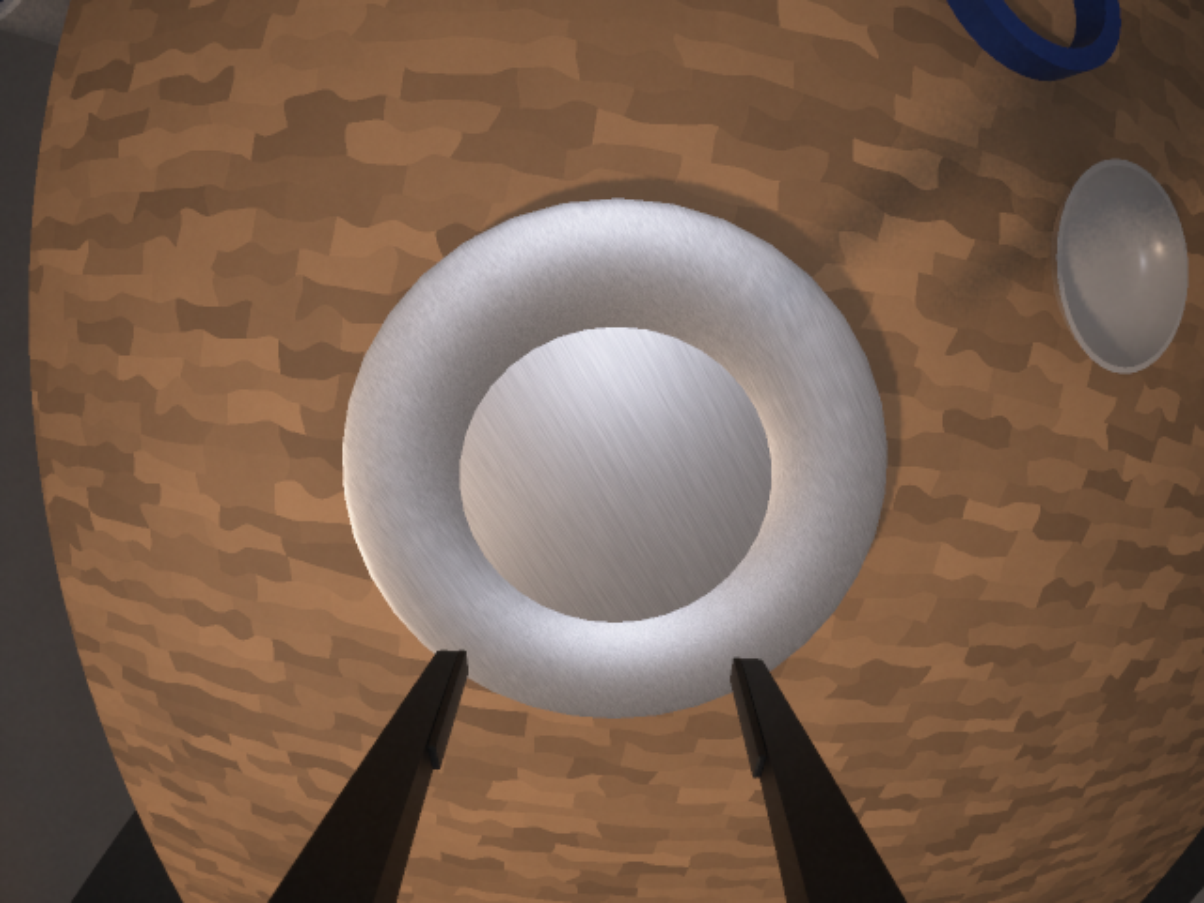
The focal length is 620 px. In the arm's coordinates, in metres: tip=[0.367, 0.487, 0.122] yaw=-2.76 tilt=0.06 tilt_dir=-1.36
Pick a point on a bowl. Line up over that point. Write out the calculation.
Bowl: pixel (1120, 266)
Spot straight below the gripper: (601, 487)
Error right in the picture ≈ 0.253 m
Error up in the picture ≈ 0.117 m
Picture right, in the arm's axes = (cos(yaw), sin(yaw)) = (cos(-2.76), sin(-2.76)) = (-0.928, -0.372)
Picture up, in the arm's axes = (-sin(yaw), cos(yaw)) = (0.372, -0.928)
Move = error right × picture right + error up × picture up = 0.253 × (-0.928, -0.372) + 0.117 × (0.372, -0.928) = (-0.191, -0.203) m
New position = tip + move = (0.367, 0.487) + (-0.191, -0.203) = (0.176, 0.284) m
Length of the move = √((-0.191)² + (-0.203)²) = 0.279 m
Lined up to begin with (within 0.02 m)? 0.279 ≥ 0.02, so no
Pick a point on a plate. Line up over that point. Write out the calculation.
Plate: pixel (614, 458)
Spot straight below the gripper: (601, 487)
Error right in the picture ≈ 0.005 m
Error up in the picture ≈ 0.012 m
Picture right, in the arm's axes = (cos(yaw), sin(yaw)) = (cos(-2.76), sin(-2.76)) = (-0.928, -0.372)
Picture up, in the arm's axes = (-sin(yaw), cos(yaw)) = (0.372, -0.928)
Move = error right × picture right + error up × picture up = 0.005 × (-0.928, -0.372) + 0.012 × (0.372, -0.928) = (0.000, -0.013) m
New position = tip + move = (0.367, 0.487) + (0.000, -0.013) = (0.367, 0.474) m
Length of the move = √(0.000² + (-0.013)²) = 0.013 m
Lined up to begin with (within 0.02 m)? 0.013 < 0.02, so yes
